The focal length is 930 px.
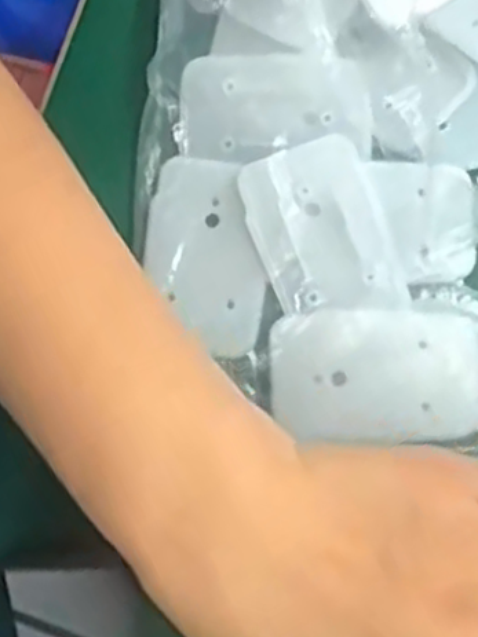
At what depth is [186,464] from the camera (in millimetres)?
261

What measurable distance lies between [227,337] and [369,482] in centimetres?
8.2

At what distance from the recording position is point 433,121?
0.328 metres

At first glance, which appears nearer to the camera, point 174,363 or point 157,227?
point 174,363

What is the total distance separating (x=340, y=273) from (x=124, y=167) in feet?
0.289

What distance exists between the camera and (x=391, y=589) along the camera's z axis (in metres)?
0.260

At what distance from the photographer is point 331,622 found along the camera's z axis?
0.256 meters

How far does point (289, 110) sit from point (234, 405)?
117 mm

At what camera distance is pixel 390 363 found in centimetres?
31.7

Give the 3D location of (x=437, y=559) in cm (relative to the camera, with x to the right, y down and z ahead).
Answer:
(5.4, 6.4, 26.3)

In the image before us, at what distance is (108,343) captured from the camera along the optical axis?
26.7 cm

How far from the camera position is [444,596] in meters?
0.261

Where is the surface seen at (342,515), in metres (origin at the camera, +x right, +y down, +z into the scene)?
(0.028, 0.052, 0.262)

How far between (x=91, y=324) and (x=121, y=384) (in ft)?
0.063

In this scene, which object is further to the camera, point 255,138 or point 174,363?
point 255,138

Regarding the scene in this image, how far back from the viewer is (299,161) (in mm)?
320

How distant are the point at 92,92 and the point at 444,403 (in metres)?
0.170

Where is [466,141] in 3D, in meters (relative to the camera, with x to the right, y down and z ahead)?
(0.083, -0.065, 0.329)

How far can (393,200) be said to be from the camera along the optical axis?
1.066 ft
